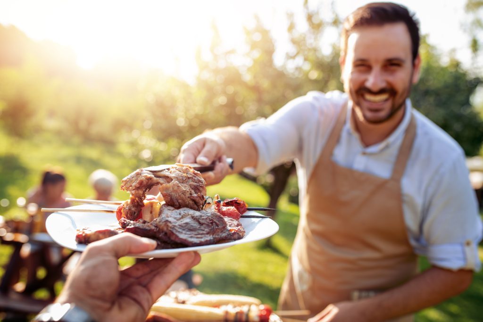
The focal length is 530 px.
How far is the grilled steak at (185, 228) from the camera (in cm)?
71.6
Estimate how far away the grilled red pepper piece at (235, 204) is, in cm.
82.0
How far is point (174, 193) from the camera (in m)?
0.782
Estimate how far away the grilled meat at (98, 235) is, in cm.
68.2
